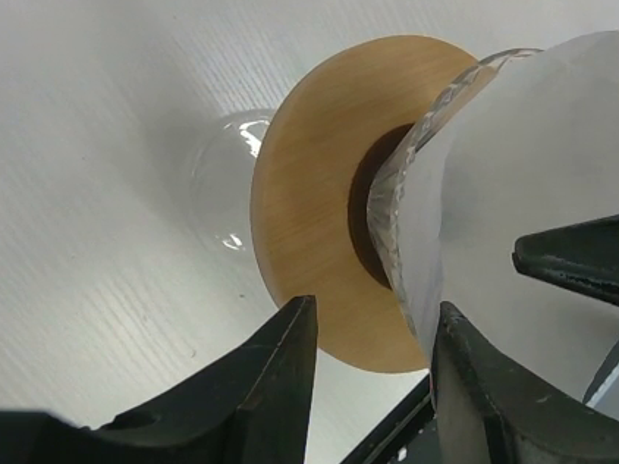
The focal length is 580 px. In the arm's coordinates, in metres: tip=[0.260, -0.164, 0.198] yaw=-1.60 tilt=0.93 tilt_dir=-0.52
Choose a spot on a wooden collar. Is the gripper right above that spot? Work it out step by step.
Wooden collar: at (308, 154)
Spot straight below the gripper: (192, 256)
Offset right in the image ≈ 0.001 m
Offset up in the image ≈ 0.044 m
Image right, in the arm's axes = (cos(yaw), sin(yaw)) = (cos(-1.60), sin(-1.60)) = (-0.029, -1.000)
Image up, in the arm's axes = (-sin(yaw), cos(yaw)) = (1.000, -0.029)
Move = offset right × image right + offset up × image up = 0.001 × (-0.029, -1.000) + 0.044 × (1.000, -0.029) = (0.044, -0.002) m
Goal = tip + move = (0.260, -0.164) + (0.044, -0.002) = (0.304, -0.166) m
Length of the move = √(0.044² + (-0.002)²) = 0.044 m
Lined up (within 0.02 m)? 0.044 ≥ 0.02, so no
